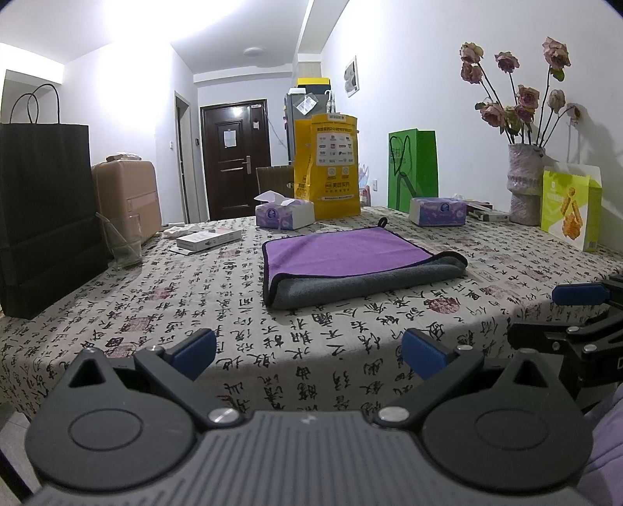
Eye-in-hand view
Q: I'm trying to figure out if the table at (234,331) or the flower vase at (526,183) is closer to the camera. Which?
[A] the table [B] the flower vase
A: [A]
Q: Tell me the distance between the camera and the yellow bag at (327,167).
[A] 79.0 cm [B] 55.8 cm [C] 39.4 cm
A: [A]
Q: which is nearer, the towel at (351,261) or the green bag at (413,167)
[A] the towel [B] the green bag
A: [A]
